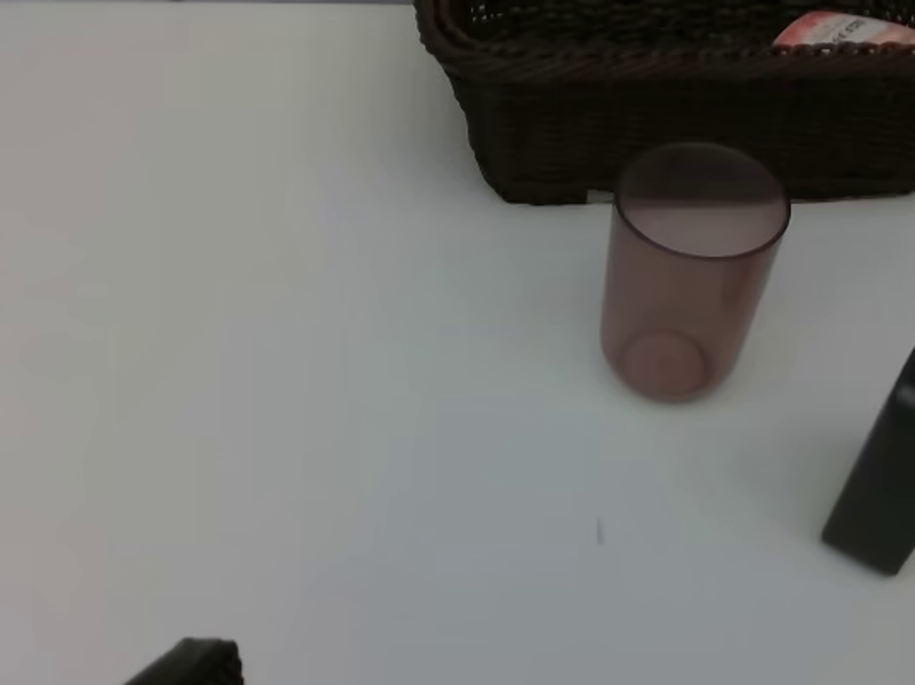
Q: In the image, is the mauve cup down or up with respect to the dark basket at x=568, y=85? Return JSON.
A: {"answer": "down"}
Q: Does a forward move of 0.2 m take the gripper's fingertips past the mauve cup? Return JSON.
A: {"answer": false}
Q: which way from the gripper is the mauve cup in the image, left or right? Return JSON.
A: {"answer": "right"}
